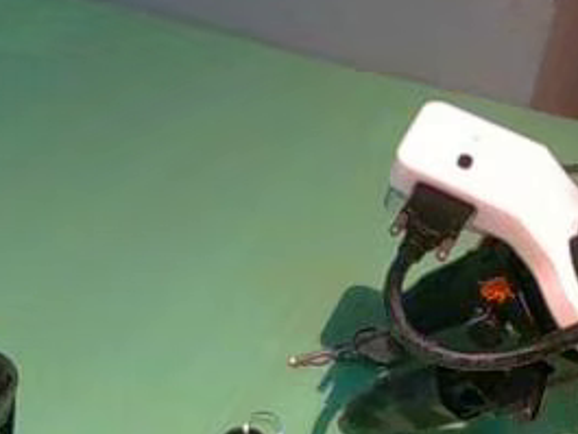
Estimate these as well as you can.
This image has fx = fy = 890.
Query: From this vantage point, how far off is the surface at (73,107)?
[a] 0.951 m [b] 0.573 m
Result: b
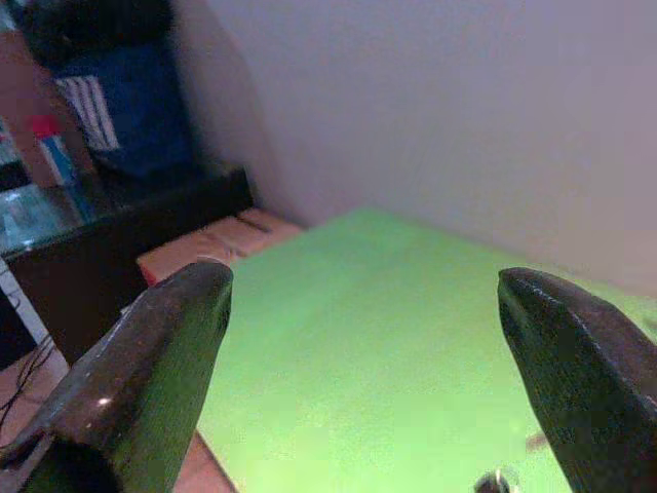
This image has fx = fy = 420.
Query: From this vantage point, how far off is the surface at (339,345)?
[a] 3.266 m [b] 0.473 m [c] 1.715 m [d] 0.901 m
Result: b
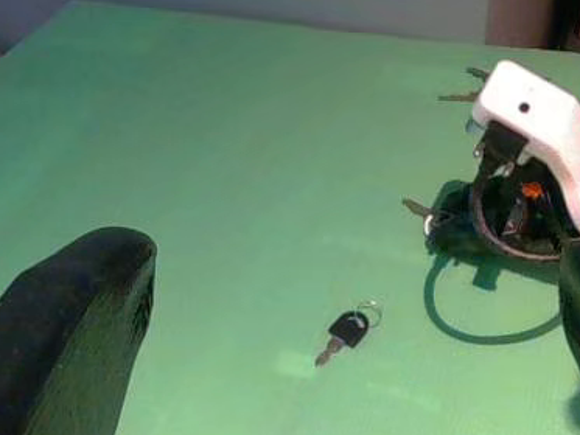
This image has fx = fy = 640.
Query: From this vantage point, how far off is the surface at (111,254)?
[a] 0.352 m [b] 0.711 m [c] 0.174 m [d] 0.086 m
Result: d
